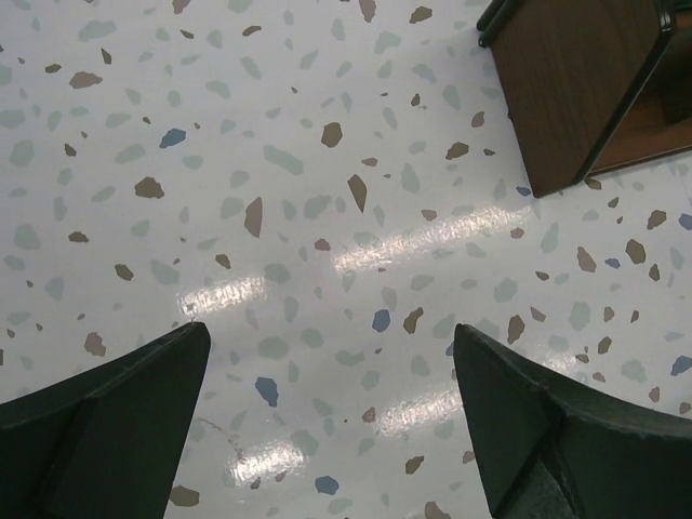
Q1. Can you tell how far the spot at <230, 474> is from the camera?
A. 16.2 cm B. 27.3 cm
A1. B

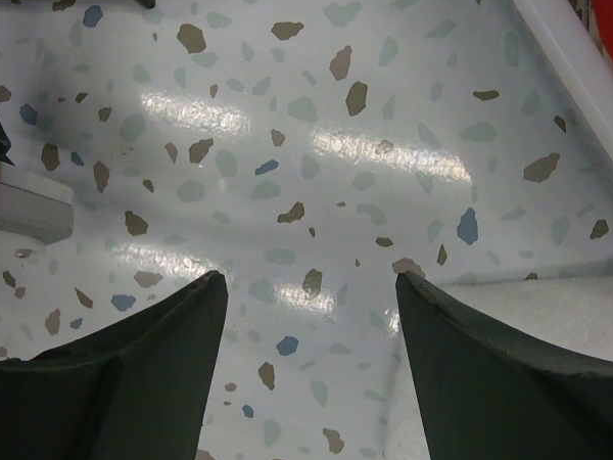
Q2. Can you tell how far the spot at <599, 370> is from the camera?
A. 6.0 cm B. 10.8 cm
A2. A

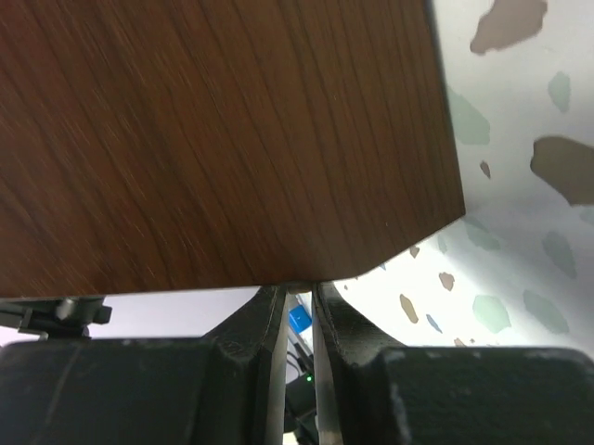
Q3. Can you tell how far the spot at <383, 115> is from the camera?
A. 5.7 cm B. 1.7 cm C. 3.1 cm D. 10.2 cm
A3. D

